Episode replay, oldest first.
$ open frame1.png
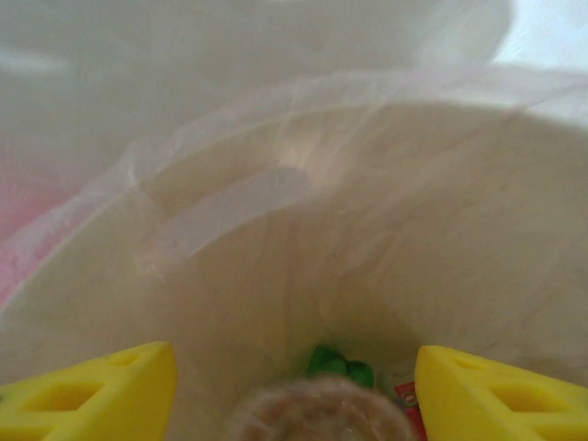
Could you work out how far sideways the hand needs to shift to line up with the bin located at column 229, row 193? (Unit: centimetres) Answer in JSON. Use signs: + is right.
{"right_cm": -3.5}
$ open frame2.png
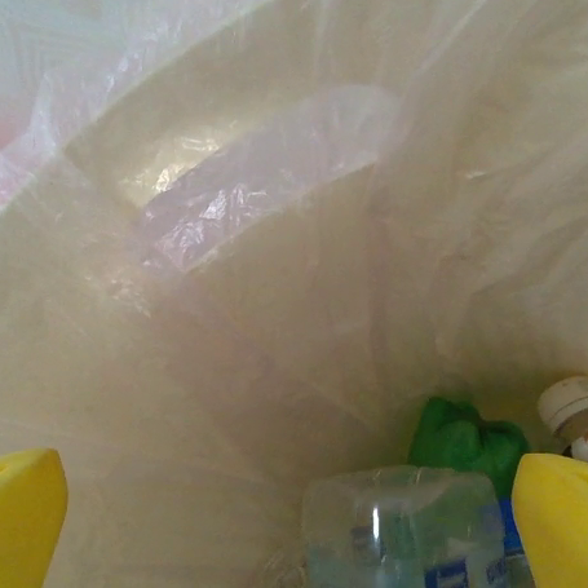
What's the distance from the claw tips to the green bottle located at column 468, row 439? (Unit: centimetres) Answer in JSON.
{"value_cm": 19.6}
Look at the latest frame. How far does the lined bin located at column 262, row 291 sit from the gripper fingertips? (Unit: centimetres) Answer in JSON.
{"value_cm": 8.7}
